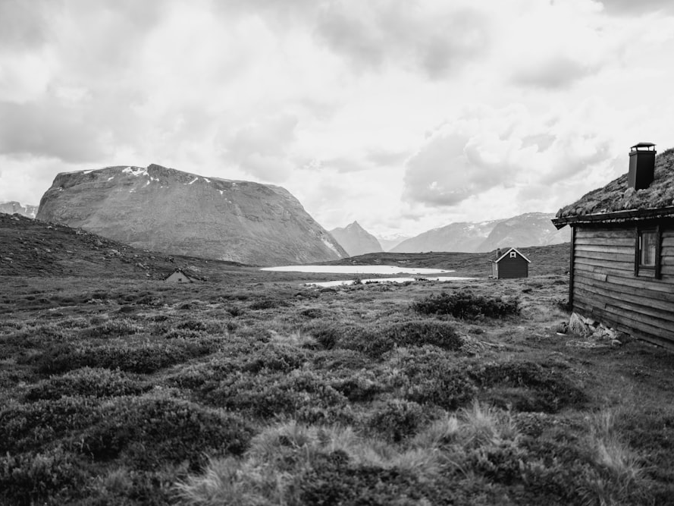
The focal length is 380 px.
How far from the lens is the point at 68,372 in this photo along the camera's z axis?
11.1 meters

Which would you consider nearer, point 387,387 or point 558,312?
point 387,387

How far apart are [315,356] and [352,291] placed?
24.7m

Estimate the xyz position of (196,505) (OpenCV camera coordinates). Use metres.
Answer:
(-1.79, 3.24, 4.99)

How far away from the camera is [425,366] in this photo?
33.3 feet

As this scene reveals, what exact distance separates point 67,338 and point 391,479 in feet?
47.3

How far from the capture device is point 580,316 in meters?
18.0

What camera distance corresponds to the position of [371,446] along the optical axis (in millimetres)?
6253

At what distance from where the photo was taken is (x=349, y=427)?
677 centimetres

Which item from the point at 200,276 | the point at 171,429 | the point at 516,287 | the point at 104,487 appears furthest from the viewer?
the point at 200,276

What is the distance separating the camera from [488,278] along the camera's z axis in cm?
5862

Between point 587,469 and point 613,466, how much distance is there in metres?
0.44

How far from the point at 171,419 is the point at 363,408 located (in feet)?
12.2

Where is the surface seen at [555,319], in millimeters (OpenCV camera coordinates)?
(11061, 3397, 19016)

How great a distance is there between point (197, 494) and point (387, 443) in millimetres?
3056

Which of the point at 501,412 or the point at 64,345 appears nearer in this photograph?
the point at 501,412

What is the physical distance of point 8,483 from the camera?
5890 millimetres

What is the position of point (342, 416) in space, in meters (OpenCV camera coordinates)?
(0.11, 3.23, 7.55)

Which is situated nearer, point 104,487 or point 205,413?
point 104,487

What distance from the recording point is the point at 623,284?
49.1 ft

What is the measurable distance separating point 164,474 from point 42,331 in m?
13.6

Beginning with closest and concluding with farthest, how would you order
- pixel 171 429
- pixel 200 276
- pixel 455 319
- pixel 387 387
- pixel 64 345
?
pixel 171 429 < pixel 387 387 < pixel 64 345 < pixel 455 319 < pixel 200 276

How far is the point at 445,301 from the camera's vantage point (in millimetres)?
20231
